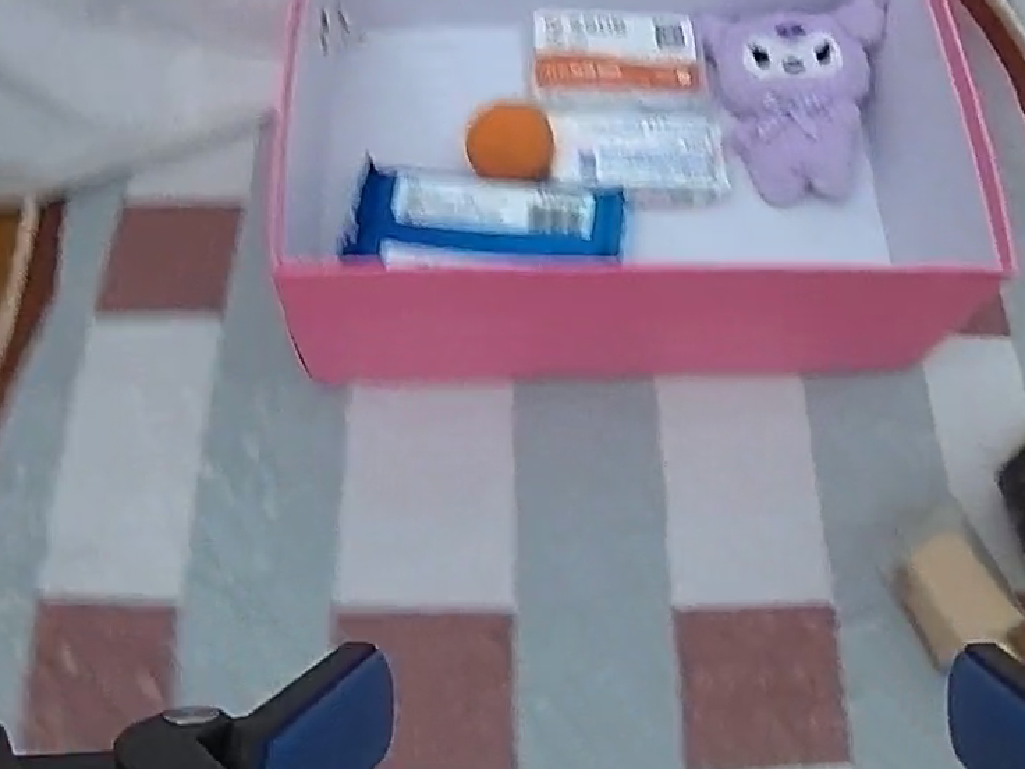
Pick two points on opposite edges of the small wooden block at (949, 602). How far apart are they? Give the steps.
Real size ≈ 4.1 cm
Endpoints: (911, 622), (997, 578)
Size in pixels = √((997 − 911)² + (622 − 578)²) = 97 px
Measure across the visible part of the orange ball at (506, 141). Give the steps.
Real size ≈ 4.2 cm
Endpoints: (464, 141), (554, 141)
Size in pixels = 554 − 464 = 90 px
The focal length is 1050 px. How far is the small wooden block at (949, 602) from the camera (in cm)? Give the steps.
Depth = focal length × real size / size in pixels = 1050 × 4.1 / 97 = 44.4 cm
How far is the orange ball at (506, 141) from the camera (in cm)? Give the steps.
Depth = focal length × real size / size in pixels = 1050 × 4.2 / 90 = 49.0 cm
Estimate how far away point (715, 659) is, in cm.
42.2
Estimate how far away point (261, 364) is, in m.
0.447
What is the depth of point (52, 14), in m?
0.398
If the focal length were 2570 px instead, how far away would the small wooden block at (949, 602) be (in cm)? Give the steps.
Depth = focal length × real size / size in pixels = 2570 × 4.1 / 97 = 108.6 cm
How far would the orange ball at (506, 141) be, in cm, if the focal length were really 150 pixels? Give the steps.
Depth = focal length × real size / size in pixels = 150 × 4.2 / 90 = 7.0 cm
